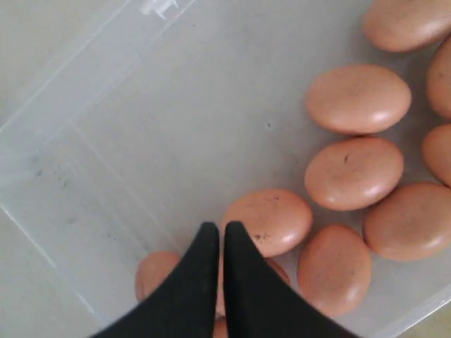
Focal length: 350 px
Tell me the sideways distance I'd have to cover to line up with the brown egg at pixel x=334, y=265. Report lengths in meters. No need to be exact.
0.07 meters right to line up with the brown egg at pixel x=334, y=265.
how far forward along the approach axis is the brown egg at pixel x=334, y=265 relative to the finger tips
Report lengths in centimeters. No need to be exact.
Roughly 7 centimeters.
